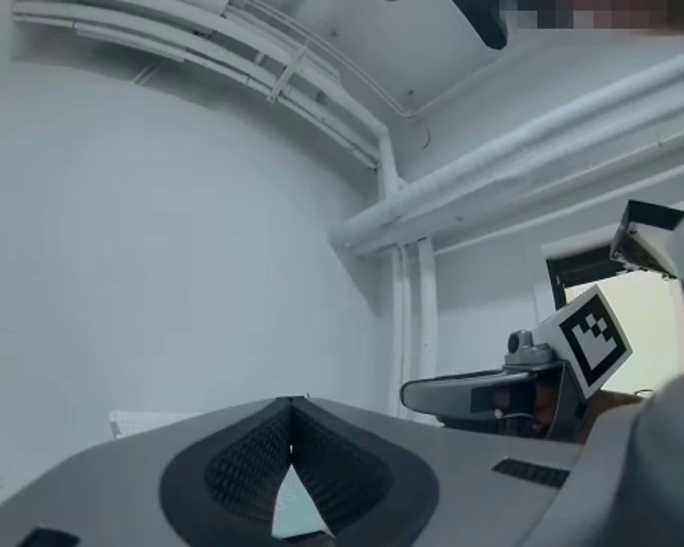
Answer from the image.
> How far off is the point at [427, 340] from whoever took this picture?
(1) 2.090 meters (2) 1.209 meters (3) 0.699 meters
2
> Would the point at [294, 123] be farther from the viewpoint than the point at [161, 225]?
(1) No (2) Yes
2
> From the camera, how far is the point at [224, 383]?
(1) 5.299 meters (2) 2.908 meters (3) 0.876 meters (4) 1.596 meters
3
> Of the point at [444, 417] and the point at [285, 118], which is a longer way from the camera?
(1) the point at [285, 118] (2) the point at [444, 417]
1
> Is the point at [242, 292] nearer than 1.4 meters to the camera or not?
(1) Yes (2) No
1
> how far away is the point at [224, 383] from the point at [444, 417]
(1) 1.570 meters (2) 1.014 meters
2
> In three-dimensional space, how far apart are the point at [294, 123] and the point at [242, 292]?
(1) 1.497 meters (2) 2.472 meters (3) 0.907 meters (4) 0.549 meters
1
